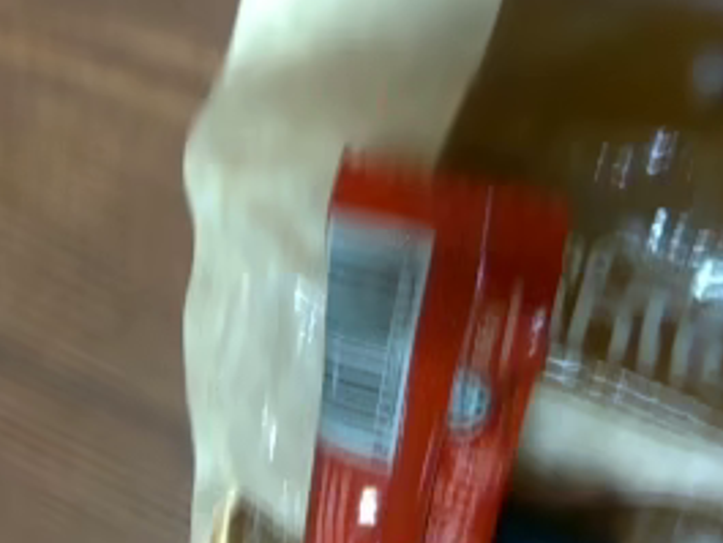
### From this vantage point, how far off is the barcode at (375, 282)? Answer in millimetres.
122 mm, roughly.

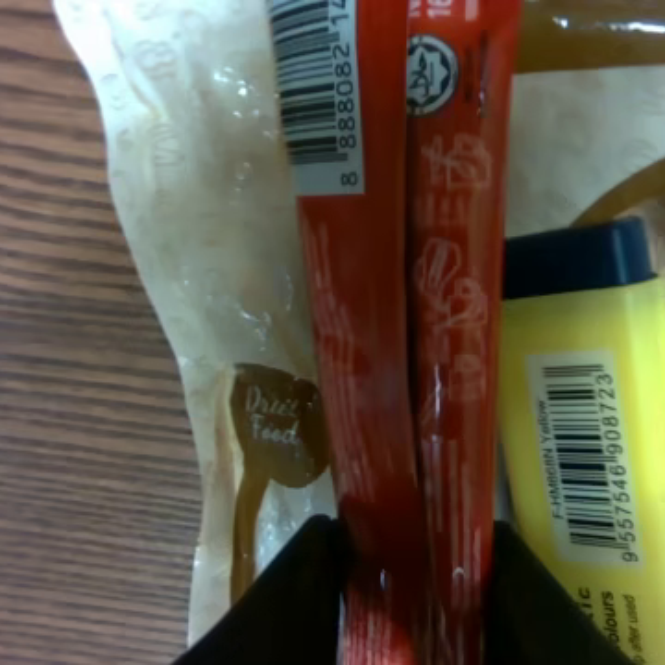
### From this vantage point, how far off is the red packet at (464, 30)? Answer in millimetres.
72 mm, roughly.

